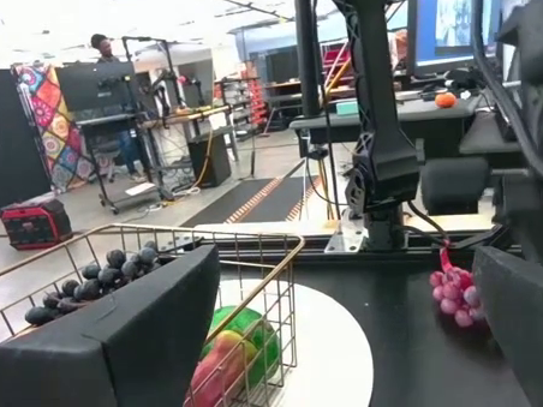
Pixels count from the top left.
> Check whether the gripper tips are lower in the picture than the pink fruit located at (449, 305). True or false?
false
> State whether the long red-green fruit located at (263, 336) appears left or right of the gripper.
left
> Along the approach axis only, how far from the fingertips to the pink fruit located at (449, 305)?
23.0cm
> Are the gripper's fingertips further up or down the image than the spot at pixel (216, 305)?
up
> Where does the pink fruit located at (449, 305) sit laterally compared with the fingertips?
12.5cm right
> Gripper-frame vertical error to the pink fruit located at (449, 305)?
18.1cm down
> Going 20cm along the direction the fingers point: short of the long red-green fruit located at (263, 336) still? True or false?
false
